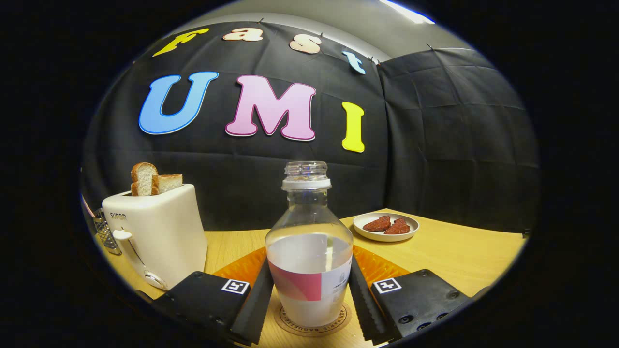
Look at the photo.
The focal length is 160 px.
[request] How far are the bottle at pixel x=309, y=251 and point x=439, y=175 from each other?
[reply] 100.9 cm
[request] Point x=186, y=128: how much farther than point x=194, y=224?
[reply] 13.2 cm
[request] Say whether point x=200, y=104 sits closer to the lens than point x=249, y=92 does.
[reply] yes
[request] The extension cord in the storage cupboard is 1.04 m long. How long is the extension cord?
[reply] The extension cord is 1.04 m long.
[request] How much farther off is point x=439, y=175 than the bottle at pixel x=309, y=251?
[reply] 65.0 cm
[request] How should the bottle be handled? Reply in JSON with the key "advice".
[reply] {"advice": "Keep it upright and grip it gently around the body, as it has no cap on."}
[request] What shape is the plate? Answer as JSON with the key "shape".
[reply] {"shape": "round"}
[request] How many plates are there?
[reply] Just one
